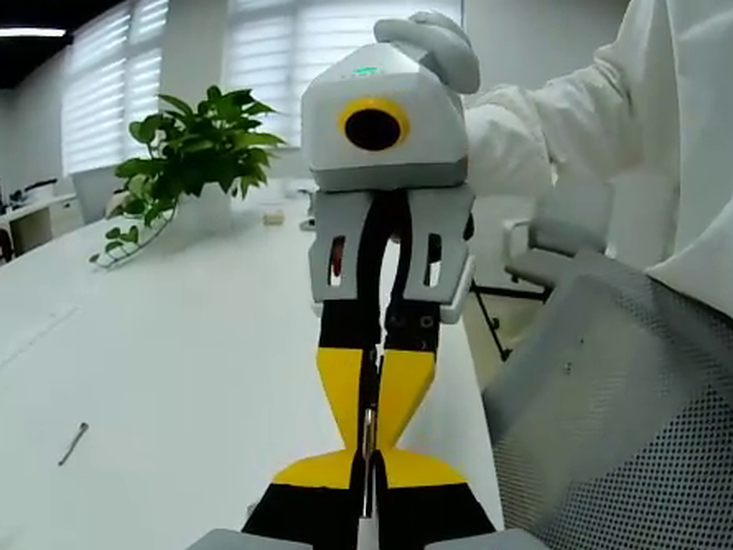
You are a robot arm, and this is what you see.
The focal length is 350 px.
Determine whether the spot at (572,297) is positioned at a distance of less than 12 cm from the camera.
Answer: No
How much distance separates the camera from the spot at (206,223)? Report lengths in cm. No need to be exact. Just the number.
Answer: 76
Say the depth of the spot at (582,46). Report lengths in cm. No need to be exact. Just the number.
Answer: 169
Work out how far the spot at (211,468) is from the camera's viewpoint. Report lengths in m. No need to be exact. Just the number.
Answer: 0.21
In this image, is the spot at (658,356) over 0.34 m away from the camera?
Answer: No
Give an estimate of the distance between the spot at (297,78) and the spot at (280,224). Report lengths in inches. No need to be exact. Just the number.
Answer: 72
